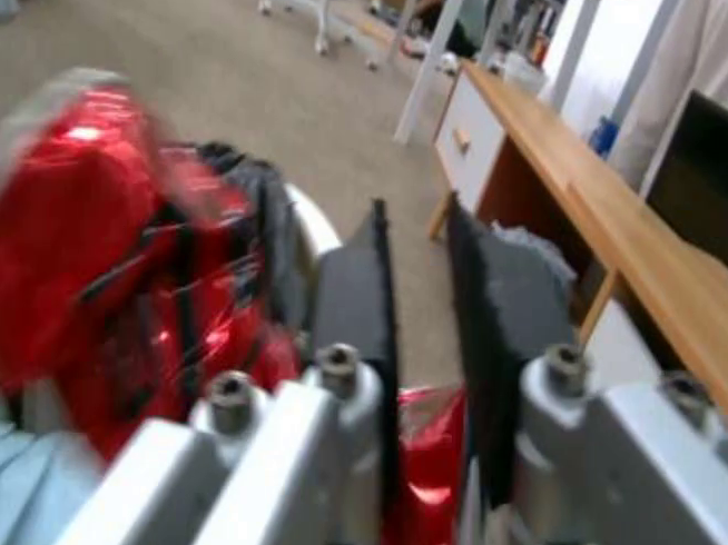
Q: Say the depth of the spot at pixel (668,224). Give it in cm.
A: about 109.9 centimetres
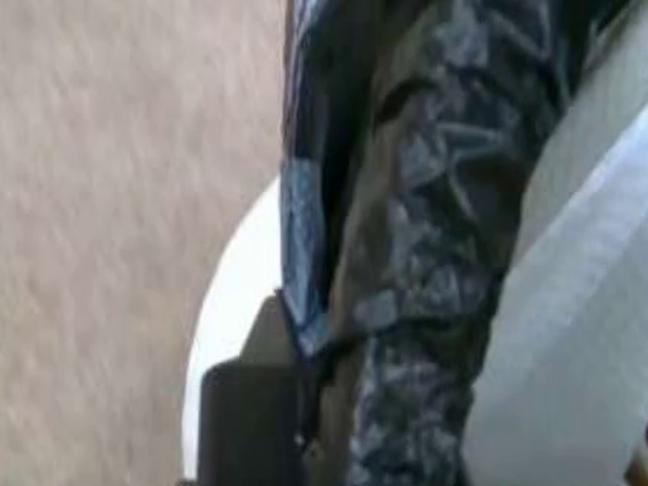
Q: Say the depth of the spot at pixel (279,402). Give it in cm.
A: about 11.7 centimetres
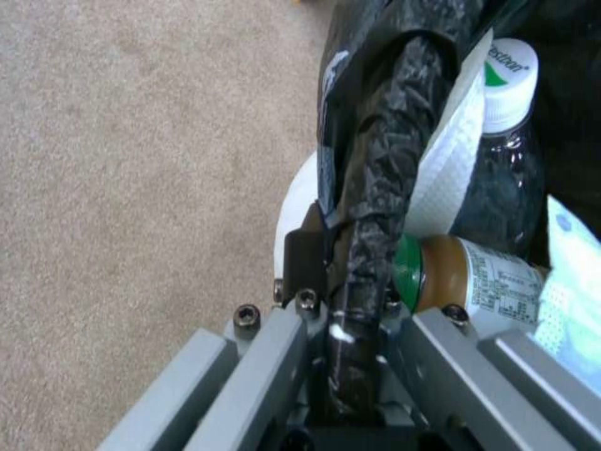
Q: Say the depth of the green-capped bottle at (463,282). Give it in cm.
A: about 13.8 centimetres
